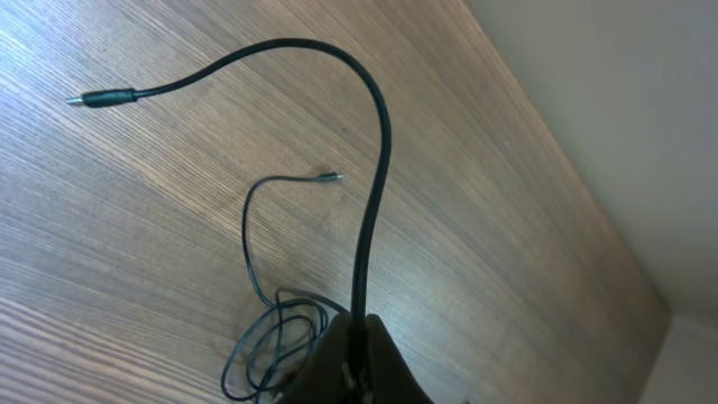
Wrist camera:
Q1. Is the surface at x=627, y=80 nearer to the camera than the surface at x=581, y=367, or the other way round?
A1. the surface at x=627, y=80

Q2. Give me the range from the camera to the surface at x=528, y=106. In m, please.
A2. about 0.523 meters

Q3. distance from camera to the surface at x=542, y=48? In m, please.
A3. about 0.448 meters

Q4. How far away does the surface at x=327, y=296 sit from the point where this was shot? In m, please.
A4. about 0.396 meters

